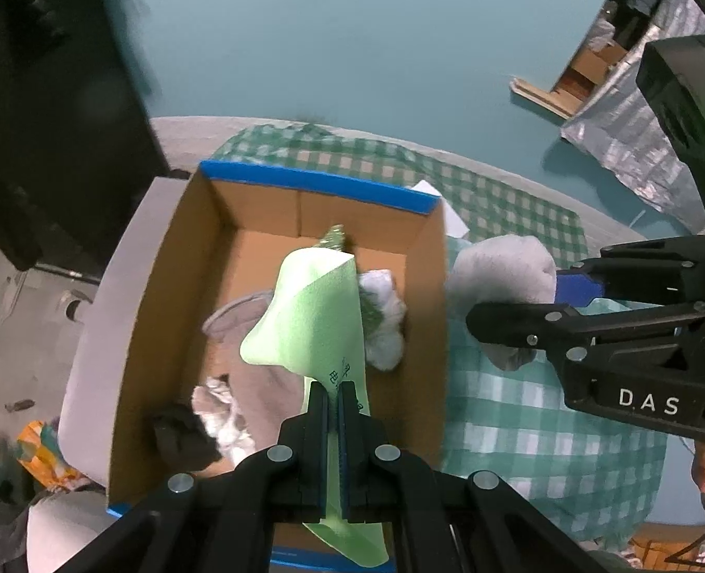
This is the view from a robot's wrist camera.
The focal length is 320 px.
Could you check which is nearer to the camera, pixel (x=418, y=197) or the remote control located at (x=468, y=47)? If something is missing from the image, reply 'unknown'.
unknown
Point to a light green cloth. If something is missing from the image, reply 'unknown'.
(x=310, y=317)
